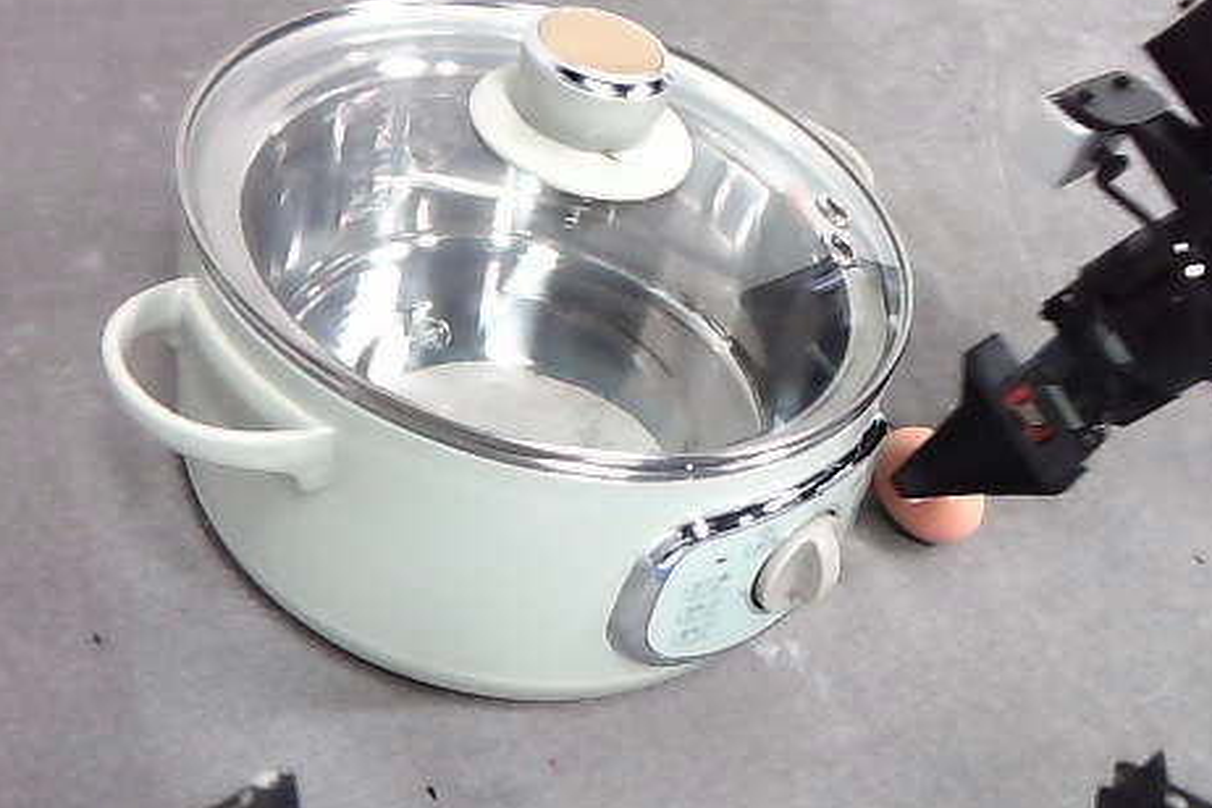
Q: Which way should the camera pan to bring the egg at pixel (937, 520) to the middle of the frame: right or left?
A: right
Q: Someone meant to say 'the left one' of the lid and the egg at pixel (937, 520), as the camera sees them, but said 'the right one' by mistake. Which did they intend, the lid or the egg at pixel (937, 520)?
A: the lid
